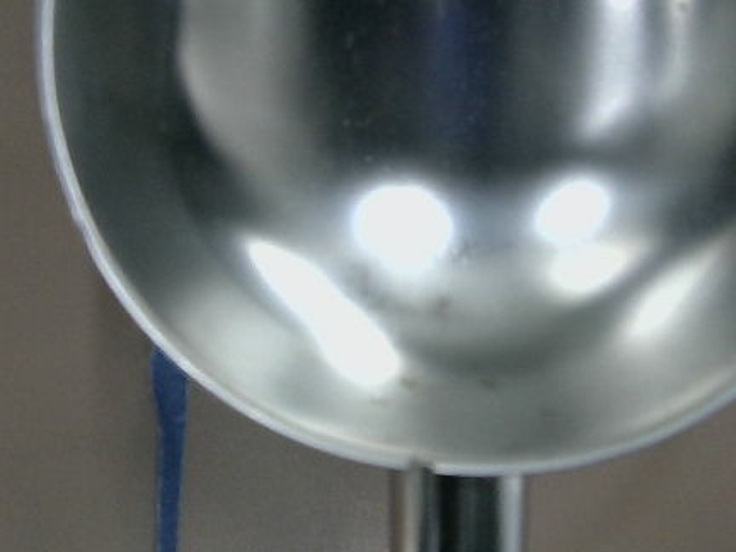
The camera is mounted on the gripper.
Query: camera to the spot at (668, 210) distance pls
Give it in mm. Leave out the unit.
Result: 119
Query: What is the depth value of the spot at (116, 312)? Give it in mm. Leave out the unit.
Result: 198
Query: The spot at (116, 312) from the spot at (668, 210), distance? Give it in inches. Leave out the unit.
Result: 5.3
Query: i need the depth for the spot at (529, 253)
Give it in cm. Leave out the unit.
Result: 12.0
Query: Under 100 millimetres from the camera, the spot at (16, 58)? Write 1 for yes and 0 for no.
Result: 0
